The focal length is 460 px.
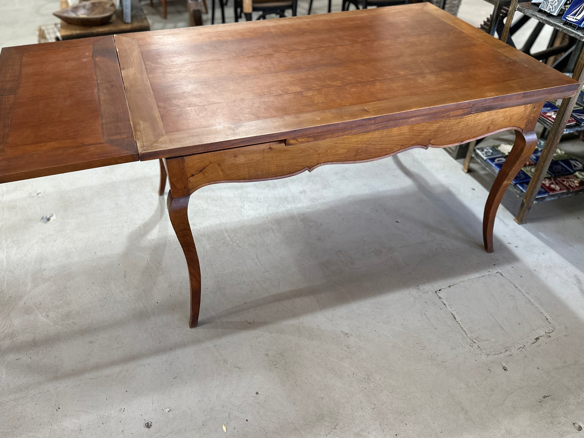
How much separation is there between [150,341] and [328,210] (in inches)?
42.5

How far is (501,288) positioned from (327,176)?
3.45 feet

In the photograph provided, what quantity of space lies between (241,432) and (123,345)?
0.57 meters

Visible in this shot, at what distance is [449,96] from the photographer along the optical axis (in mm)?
1497

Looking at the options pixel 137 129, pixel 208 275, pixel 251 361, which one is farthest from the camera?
pixel 208 275

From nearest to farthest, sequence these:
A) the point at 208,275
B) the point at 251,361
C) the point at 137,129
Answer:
the point at 137,129 → the point at 251,361 → the point at 208,275

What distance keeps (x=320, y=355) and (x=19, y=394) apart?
106 centimetres

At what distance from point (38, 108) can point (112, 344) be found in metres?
0.90

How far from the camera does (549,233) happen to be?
2255 mm

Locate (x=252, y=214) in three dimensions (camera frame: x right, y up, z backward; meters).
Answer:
(-0.20, 0.02, -2.32)

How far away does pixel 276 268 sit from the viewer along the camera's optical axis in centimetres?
204

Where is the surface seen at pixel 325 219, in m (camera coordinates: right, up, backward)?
(0.17, 0.00, -2.30)

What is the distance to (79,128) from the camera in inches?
51.4

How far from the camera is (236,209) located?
92.5 inches

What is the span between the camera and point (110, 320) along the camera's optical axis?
5.96ft

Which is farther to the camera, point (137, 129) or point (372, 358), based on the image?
point (372, 358)

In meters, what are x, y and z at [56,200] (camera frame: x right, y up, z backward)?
(-1.23, 0.10, -2.35)

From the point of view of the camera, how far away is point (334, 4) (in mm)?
4980

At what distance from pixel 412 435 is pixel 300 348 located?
18.6 inches

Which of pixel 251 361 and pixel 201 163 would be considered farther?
pixel 251 361

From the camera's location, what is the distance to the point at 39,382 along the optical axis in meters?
1.60

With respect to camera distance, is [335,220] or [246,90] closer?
[246,90]

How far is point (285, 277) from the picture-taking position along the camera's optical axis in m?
2.01
